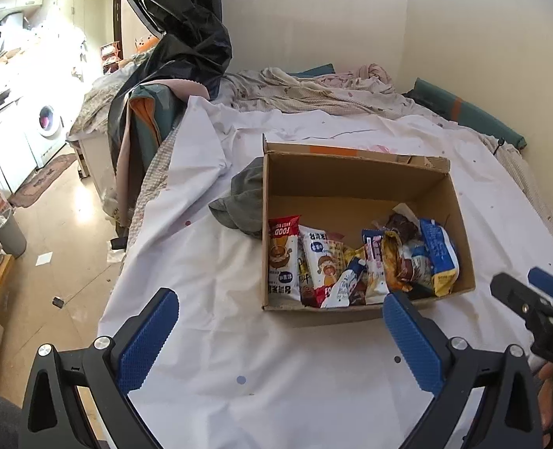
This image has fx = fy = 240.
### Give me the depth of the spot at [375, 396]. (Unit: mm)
214

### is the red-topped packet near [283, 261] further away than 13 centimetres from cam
Yes.

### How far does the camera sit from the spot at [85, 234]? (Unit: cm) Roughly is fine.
100

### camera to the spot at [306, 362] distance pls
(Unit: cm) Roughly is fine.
25

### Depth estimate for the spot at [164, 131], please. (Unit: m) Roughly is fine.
0.49

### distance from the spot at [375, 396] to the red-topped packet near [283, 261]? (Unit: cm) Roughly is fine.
20

